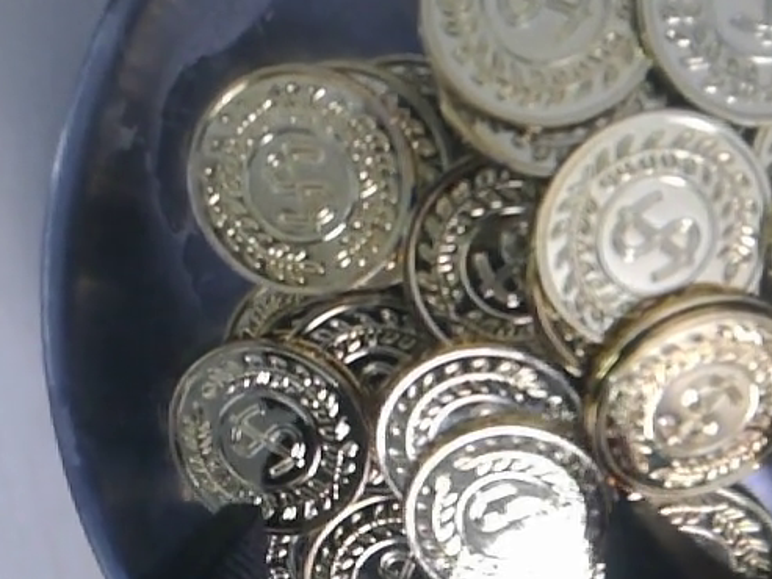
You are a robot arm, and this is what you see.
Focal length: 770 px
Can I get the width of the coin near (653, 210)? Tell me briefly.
roughly 1.3 in
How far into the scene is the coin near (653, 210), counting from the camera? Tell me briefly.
About 4.3 in from the camera.
